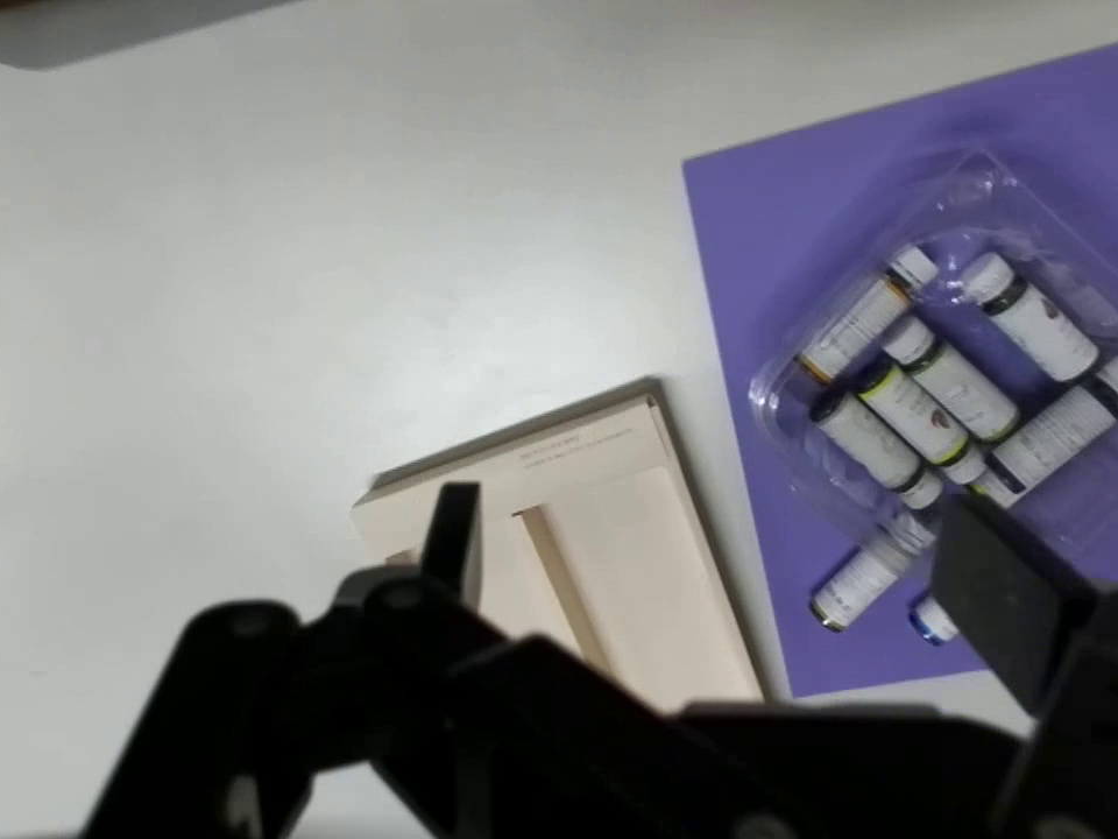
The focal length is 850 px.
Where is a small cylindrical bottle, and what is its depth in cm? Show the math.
Location: (1009, 298)
Edges: (972, 262), (1085, 371)
Size in pixels = √((1085 - 972)² + (371 - 262)²) = 157 px
True size ≈ 7.6 cm
Depth = focal length × true size / size in pixels = 850 × 7.6 / 157 = 41.1 cm
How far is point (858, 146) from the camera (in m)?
0.42
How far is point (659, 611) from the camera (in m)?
0.52
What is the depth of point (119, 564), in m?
0.55
